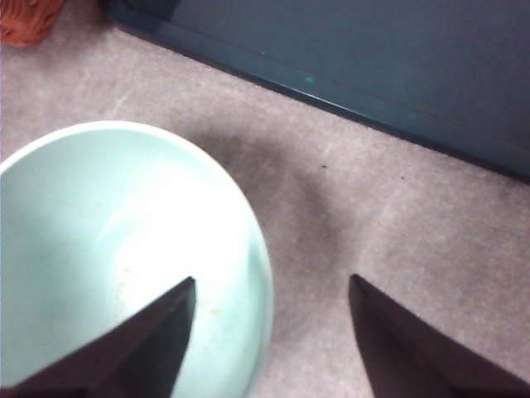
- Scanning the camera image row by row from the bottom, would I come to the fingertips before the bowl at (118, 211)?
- Yes.
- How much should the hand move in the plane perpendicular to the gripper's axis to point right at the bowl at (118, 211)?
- In the plane at right angles to the fingers, the tool must move to align with the bowl by 72 mm left and 3 mm up.
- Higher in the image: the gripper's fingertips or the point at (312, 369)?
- The gripper's fingertips are higher in the image.
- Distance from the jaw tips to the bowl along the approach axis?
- The approach-axis offset between the TCP and the bowl is 56 mm.
